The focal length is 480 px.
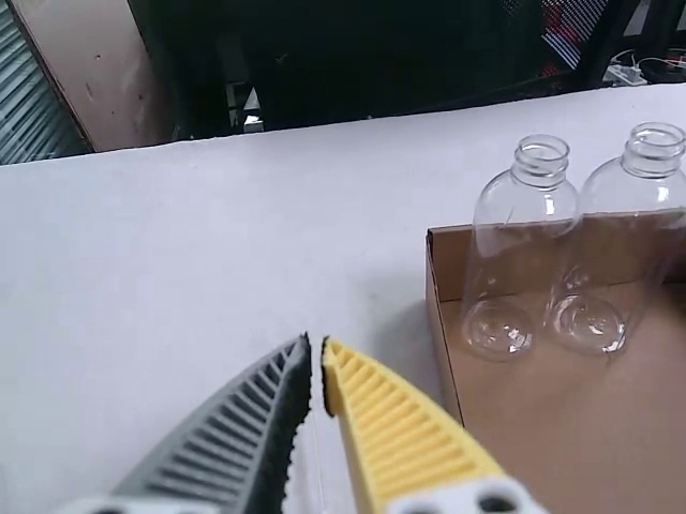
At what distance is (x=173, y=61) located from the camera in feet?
4.868

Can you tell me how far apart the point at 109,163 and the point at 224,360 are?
0.259m

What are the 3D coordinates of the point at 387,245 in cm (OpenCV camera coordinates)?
(3.0, -0.9, 31.7)

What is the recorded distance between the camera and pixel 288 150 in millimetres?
418

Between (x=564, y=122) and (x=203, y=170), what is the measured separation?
30.6cm

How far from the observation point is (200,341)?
272 millimetres

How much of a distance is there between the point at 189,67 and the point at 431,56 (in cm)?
125.2

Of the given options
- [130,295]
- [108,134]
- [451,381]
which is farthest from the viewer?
[108,134]

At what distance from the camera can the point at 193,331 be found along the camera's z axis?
27.8 centimetres

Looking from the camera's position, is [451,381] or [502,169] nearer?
[451,381]

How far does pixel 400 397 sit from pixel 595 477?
142 millimetres

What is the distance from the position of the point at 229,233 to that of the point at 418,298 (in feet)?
0.470

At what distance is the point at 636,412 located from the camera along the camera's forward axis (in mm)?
219

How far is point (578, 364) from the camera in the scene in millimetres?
239

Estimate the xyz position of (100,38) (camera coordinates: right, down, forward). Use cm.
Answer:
(-54.1, -49.7, 108.6)

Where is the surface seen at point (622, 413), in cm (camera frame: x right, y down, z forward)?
(12.6, 7.0, 21.9)

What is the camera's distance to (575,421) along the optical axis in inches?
8.61

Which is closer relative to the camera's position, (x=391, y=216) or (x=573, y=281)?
(x=573, y=281)

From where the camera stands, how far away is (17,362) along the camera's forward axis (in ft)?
0.895

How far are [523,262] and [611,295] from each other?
0.056 m

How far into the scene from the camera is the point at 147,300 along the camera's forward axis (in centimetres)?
29.9

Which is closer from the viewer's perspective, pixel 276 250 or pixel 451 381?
pixel 451 381

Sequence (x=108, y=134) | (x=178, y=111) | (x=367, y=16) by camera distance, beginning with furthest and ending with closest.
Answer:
1. (x=178, y=111)
2. (x=108, y=134)
3. (x=367, y=16)
